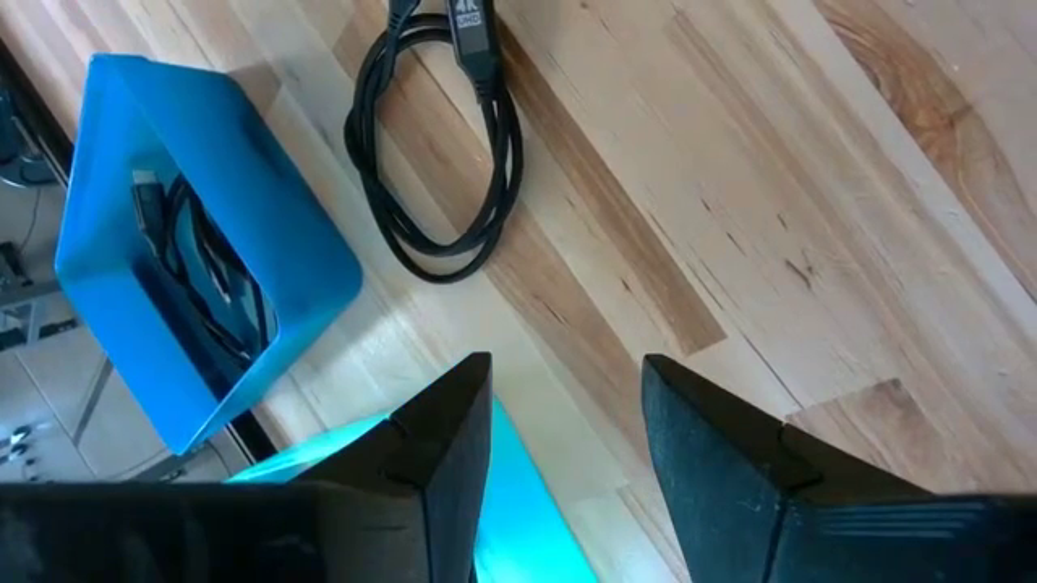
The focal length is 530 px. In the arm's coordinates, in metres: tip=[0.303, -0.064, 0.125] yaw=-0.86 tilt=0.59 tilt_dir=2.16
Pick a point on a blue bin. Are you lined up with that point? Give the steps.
Blue bin: at (170, 122)
Where the gripper would land: (722, 271)
Gap right in the picture: about -0.272 m
Gap up in the picture: about 0.063 m
Picture right, in the arm's axes = (cos(yaw), sin(yaw)) = (cos(-0.86), sin(-0.86)) = (0.652, -0.758)
Picture up, in the arm's axes = (-sin(yaw), cos(yaw)) = (0.758, 0.652)
Move = gap right * picture right + gap up * picture up = -0.272 * (0.652, -0.758) + 0.063 * (0.758, 0.652) = (-0.130, 0.247) m
Target = tip + move = (0.303, -0.064) + (-0.130, 0.247) = (0.173, 0.183) m
Distance to move = sqrt((-0.130)^2 + 0.247^2) = 0.279 m
Lined up (within 0.02 m)? 0.279 >= 0.02, so no
